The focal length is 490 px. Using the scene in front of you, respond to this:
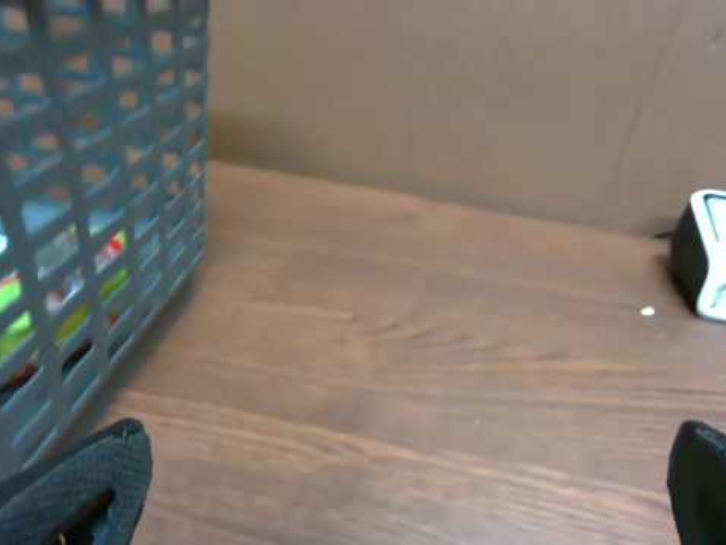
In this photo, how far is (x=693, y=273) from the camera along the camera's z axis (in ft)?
1.523

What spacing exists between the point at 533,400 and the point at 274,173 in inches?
17.38

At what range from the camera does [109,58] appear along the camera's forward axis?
242 mm

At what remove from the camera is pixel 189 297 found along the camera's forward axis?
17.11 inches

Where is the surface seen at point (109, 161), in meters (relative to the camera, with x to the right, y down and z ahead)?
(-0.131, -0.058, 0.265)

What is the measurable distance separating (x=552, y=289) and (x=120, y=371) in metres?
0.384

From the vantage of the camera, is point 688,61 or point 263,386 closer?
point 263,386

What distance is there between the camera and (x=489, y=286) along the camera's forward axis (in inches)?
18.77

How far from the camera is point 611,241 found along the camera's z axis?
570 mm

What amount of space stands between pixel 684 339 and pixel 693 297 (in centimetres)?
5.7

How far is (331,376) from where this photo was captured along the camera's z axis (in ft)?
1.212

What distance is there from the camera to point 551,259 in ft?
1.721

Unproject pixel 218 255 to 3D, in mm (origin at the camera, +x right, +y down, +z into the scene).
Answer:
(-139, -17, 489)

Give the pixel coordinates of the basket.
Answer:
(145, 182)

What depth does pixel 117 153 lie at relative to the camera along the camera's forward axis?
269 millimetres

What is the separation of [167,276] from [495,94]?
15.81 inches

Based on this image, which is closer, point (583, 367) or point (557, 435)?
point (557, 435)

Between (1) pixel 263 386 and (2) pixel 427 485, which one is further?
(1) pixel 263 386
